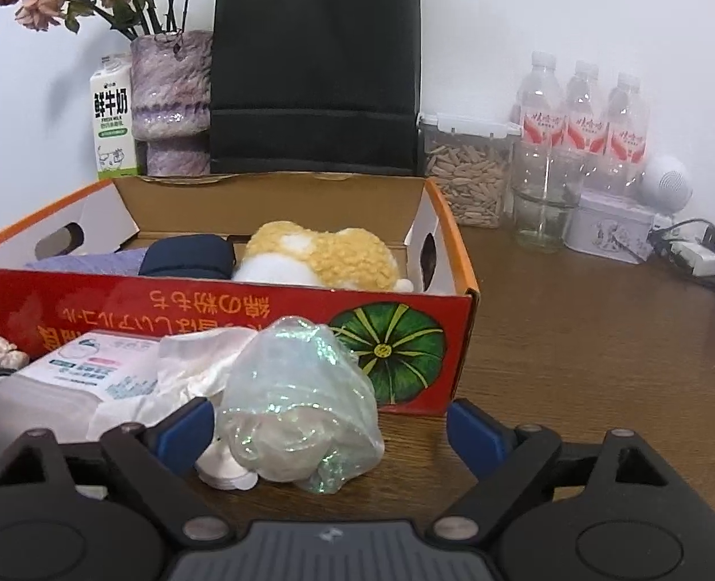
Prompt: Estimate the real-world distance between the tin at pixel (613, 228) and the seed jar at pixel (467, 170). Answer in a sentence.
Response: The estimated distance from the seed jar at pixel (467, 170) to the tin at pixel (613, 228) is 18.4 cm.

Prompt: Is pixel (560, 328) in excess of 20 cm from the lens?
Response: Yes.

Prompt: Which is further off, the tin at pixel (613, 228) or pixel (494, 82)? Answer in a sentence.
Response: When the tin at pixel (613, 228) and pixel (494, 82) are compared by camera distance, the farther is pixel (494, 82).

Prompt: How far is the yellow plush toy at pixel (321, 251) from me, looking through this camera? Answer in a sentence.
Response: The depth of the yellow plush toy at pixel (321, 251) is 25.9 cm.

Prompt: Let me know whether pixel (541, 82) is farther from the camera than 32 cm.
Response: Yes.

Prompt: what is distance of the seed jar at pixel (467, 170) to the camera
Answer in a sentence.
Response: From the viewpoint of this photo, the seed jar at pixel (467, 170) is 45.8 cm away.

